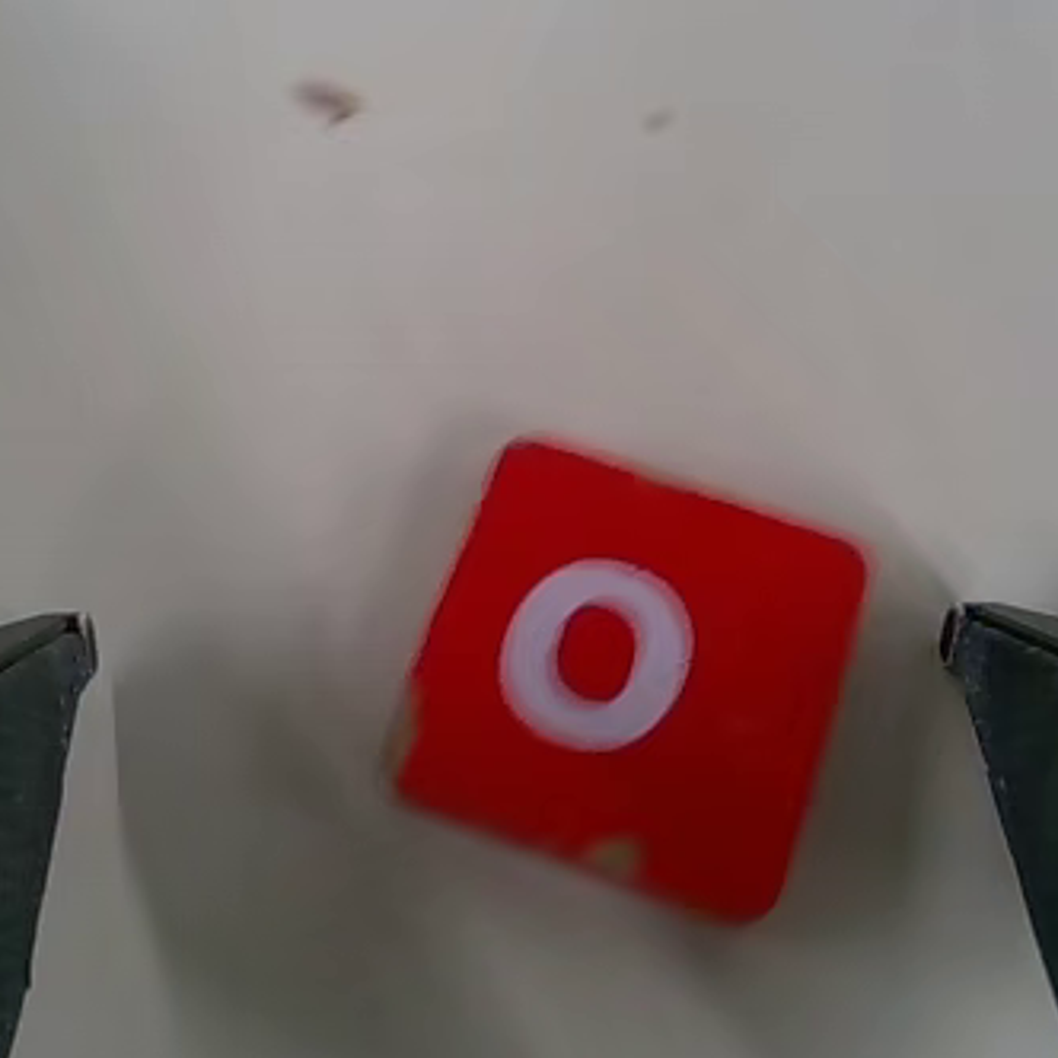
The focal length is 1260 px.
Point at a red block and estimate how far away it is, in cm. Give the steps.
Pixel: (626, 677)
Endpoints: (435, 613), (825, 743)
Span in the image = sqrt((825 - 435)**2 + (743 - 613)**2) = 411 px
Real span ~ 3.2 cm
Depth = focal length * real span / span in the image = 1260 * 3.2 / 411 = 9.8 cm
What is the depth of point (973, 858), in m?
0.099
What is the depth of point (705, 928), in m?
0.099
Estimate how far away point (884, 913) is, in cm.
9.8
